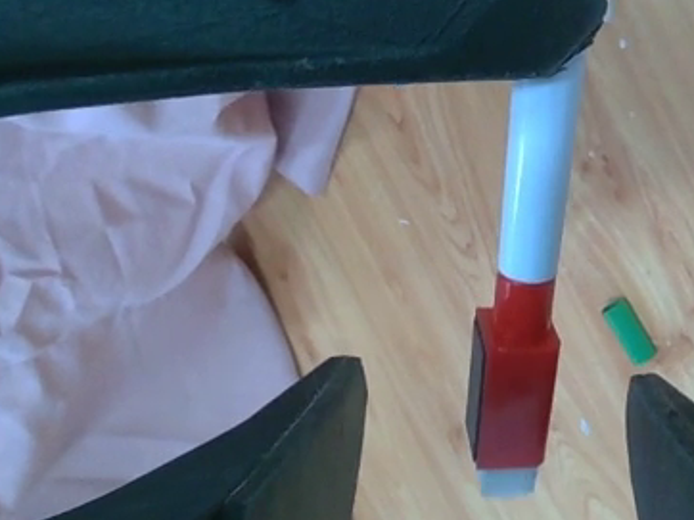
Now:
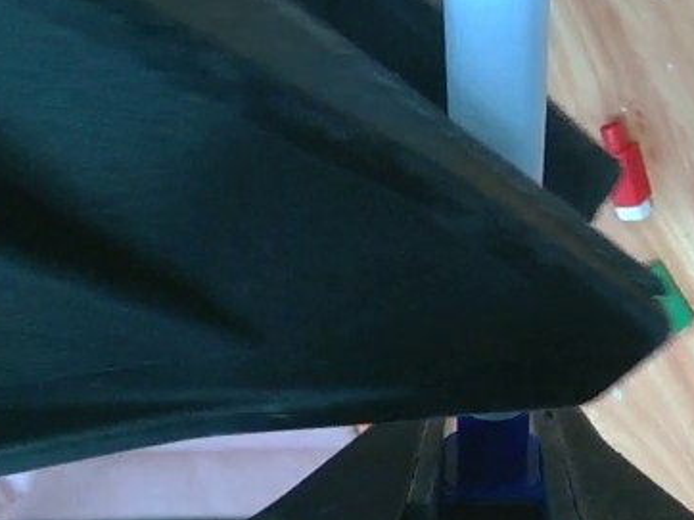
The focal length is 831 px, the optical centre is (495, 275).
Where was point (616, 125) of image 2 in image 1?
[586, 168]
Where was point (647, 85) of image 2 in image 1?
[611, 131]
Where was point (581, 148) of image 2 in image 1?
moved
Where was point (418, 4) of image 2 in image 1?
moved
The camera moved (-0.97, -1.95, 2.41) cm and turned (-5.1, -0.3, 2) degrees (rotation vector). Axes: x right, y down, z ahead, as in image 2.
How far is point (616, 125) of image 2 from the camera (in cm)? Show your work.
In image 1: (586, 168)
Lens distortion: small
Corrected for the turn = (586, 168) rotated by (5.1, 0.3, -2) degrees = (587, 88)
Parallax in y = 88 - 125 = -37 px
Pixels from centre = 88 - 275 = -187 px
Depth = (focal length * move down - pixels from centre * move ahead) / parallax = (831 * (-1.95) - (-187) * 2.41) / (-37) = (-1620.45 - (-450.67)) / (-37) = -1169.78 / (-37) = 31.6 cm
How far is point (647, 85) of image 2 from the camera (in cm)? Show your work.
In image 1: (611, 131)
Lens distortion: small
Corrected for the turn = (611, 131) rotated by (5.1, 0.3, -2) degrees = (611, 49)
Parallax in x = 611 - 647 = -36 px
Pixels from centre = 611 - 495 = 116 px
Depth = (focal length * move right - pixels from centre * move ahead) / parallax = (831 * (-0.97) - 116 * 2.41) / (-36) = (-806.07 - 279.56) / (-36) = -1085.63 / (-36) = 30.2 cm
